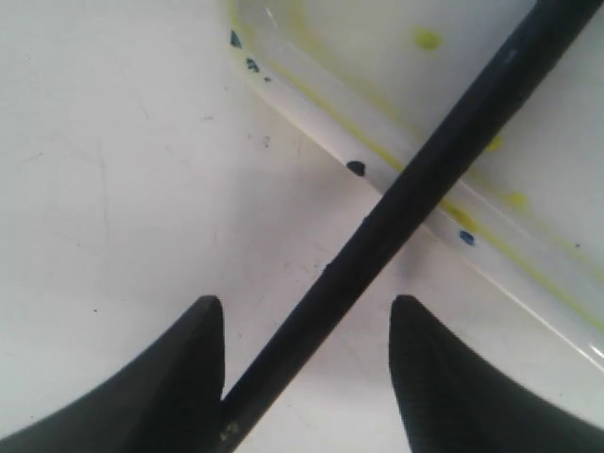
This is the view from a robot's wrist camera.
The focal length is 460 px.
- For this image, determine the depth of the spot at [245, 44]. Answer in a sentence.
- Looking through the camera, the spot at [245, 44] is about 131 mm away.
- Give me the range from the camera to the spot at [499, 422]. Answer in a sentence.
- The scene depth at the spot at [499, 422] is 66 mm.
- How far does the spot at [597, 131] lie from the point of view of this shot? Answer in a sentence.
- The scene depth at the spot at [597, 131] is 127 mm.
- Tell me by how much the spot at [379, 187] is farther from the camera than the spot at [405, 397]. Answer in a sentence.
- Seen from the camera, the spot at [379, 187] lies further off than the spot at [405, 397] by about 22 mm.
- Looking at this photo, what's the depth of the spot at [496, 178]? Answer in a sentence.
- The picture puts the spot at [496, 178] at a depth of 131 mm.
